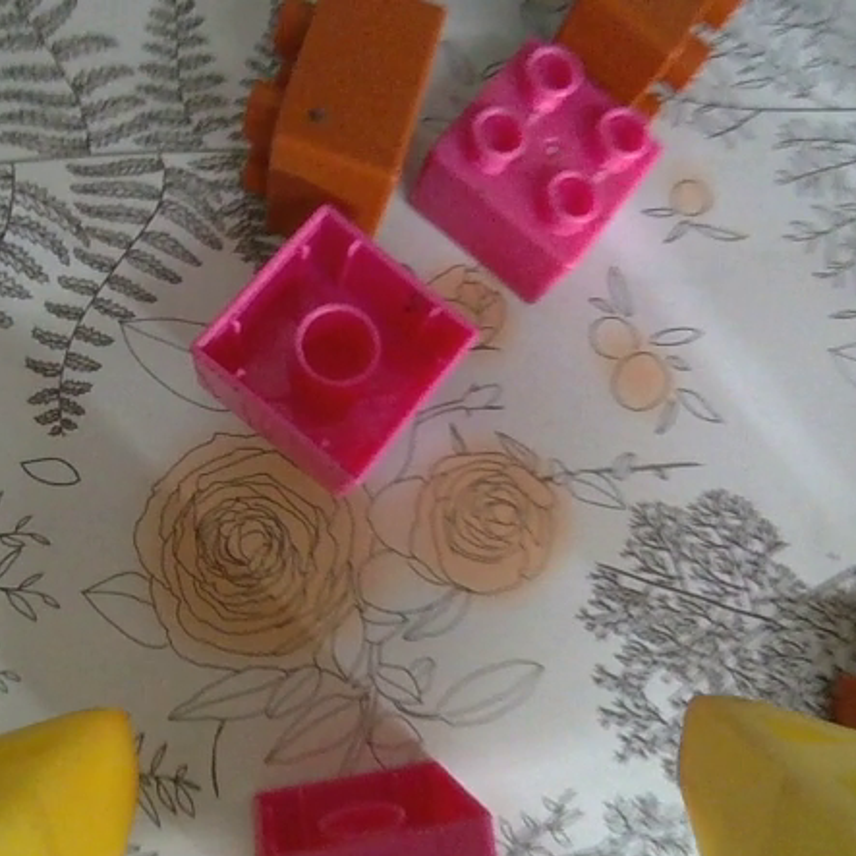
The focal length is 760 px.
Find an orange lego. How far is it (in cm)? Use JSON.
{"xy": [329, 126], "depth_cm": 10.9}
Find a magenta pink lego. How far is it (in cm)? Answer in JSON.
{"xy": [543, 159], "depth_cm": 12.9}
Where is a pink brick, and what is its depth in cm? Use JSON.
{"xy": [389, 849], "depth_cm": 9.6}
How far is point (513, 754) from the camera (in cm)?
13.3
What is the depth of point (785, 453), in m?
0.152
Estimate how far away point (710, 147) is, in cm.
15.9
